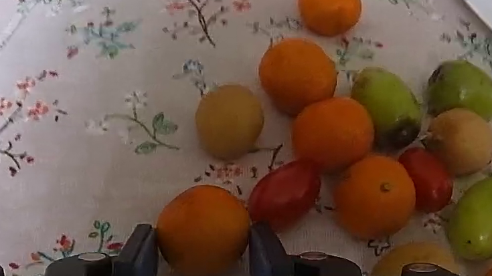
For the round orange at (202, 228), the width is 3.0 centimetres.
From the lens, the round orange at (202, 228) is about 14.7 centimetres away.
